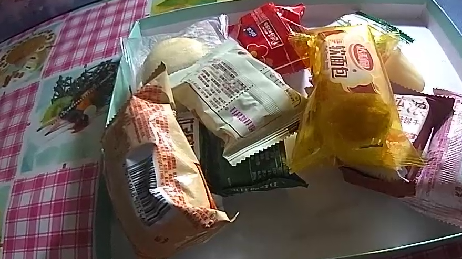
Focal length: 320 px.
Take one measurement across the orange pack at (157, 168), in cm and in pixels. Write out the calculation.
Real span ≈ 4.9 cm
Edge pixels: (107, 192), (194, 151)
Apparent span = √((194 - 107)² + (192 - 151)²) = 96 px
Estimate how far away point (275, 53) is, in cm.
20.8
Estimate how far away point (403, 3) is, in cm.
25.6
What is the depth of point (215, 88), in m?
0.185
